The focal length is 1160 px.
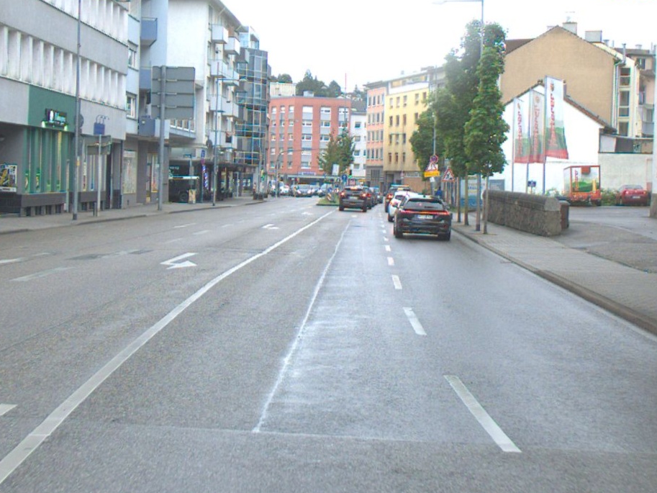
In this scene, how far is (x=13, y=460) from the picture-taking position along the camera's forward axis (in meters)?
6.66

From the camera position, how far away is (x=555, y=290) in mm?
20444

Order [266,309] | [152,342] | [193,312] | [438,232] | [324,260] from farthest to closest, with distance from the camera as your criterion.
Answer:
[438,232], [324,260], [266,309], [193,312], [152,342]

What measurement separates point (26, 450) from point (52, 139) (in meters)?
44.9

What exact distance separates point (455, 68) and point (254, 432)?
145 ft

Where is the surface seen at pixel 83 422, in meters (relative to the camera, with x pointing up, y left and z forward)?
(-1.10, 1.61, 7.63)

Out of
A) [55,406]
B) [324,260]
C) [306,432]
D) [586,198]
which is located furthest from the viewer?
[586,198]

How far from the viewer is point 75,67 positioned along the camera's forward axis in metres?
53.2

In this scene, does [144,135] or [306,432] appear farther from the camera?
[144,135]

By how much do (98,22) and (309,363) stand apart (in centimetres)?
4951

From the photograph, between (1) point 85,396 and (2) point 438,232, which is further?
(2) point 438,232

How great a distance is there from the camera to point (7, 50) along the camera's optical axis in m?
42.6

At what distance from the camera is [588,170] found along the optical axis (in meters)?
79.9

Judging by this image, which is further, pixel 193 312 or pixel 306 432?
pixel 193 312

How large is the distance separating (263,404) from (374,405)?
0.83m

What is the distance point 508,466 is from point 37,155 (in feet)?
140

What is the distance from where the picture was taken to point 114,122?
6035 cm

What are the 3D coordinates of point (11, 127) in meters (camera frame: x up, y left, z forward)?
(4.51, 12.61, 45.60)

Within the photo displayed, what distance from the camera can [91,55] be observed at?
180ft

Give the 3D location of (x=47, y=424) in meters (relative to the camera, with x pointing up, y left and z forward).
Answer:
(-1.11, 1.84, 7.60)

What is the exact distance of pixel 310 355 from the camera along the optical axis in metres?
11.5

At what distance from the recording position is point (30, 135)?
47172 mm

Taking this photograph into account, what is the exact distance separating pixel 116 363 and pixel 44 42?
3931cm
